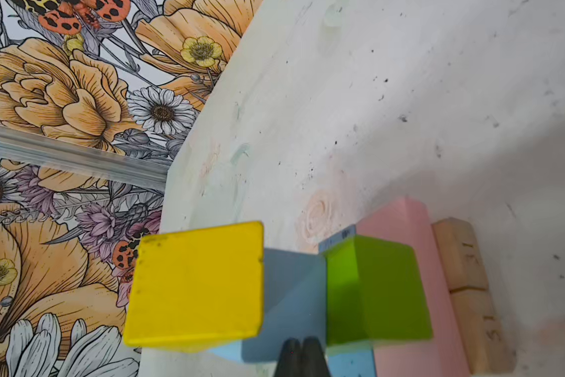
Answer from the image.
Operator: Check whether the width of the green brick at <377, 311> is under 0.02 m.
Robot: no
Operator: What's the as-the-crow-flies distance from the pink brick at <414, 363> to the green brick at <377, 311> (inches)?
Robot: About 1.1 in, straight-line.
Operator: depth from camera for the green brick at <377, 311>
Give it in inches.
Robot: It's about 3.9 in away.
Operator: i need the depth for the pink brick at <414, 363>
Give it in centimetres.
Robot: The pink brick at <414, 363> sits about 11.2 cm away.
